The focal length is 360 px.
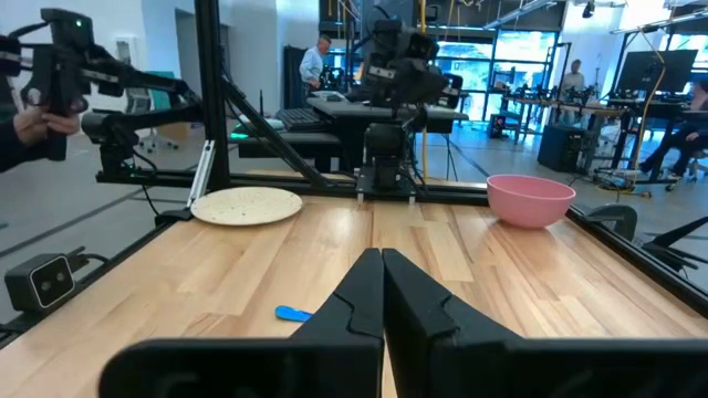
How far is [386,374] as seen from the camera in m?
0.32

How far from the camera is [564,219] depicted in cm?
71.7

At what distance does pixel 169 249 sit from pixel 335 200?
34.2 centimetres

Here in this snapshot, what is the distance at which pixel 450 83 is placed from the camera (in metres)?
0.61

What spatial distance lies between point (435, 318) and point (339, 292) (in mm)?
21

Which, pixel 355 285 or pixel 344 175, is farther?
pixel 344 175

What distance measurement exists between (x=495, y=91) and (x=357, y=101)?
4791 millimetres

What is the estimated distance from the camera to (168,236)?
561 mm

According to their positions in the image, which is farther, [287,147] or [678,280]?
[287,147]

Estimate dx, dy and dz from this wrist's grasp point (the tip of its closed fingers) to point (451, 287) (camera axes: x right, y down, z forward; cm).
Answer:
(12.0, 9.2, 35.4)

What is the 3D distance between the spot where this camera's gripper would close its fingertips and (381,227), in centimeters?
53.5

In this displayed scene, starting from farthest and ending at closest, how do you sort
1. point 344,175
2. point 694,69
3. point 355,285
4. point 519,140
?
point 519,140
point 694,69
point 344,175
point 355,285

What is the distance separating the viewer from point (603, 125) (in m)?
4.47

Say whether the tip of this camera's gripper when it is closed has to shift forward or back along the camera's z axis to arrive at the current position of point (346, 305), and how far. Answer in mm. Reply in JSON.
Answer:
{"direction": "back", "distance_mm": 40}

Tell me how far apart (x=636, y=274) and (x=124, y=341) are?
2.174 feet

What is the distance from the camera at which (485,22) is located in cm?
545.7

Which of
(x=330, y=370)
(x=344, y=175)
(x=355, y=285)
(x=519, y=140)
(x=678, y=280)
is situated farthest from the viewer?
(x=519, y=140)

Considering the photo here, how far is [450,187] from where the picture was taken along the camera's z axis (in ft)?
2.72

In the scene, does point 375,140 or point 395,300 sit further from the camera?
point 375,140

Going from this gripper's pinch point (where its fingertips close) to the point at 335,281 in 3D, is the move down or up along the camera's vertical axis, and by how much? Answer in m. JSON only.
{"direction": "down", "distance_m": 0.083}

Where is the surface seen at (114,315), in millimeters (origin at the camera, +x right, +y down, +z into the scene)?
(-250, 119, 377)

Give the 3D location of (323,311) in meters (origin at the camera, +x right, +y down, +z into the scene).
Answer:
(-0.005, 0.021, 0.068)

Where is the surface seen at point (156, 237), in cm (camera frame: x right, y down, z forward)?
(-30.5, 5.4, 56.0)

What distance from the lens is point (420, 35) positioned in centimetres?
57.9

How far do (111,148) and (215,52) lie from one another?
328 millimetres

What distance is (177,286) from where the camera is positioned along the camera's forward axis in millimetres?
432

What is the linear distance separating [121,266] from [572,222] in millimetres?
780
